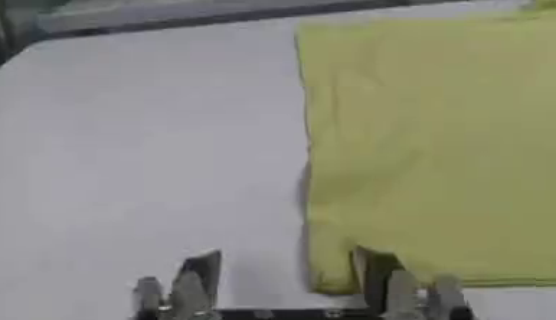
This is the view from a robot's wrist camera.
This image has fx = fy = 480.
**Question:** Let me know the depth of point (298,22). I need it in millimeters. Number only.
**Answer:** 595

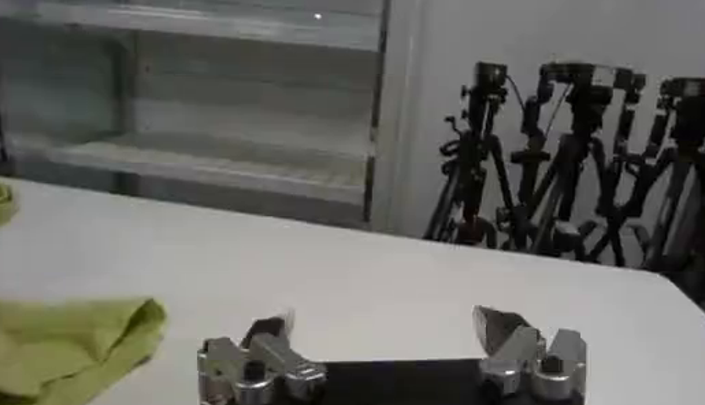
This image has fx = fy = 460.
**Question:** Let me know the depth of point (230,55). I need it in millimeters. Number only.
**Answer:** 1493

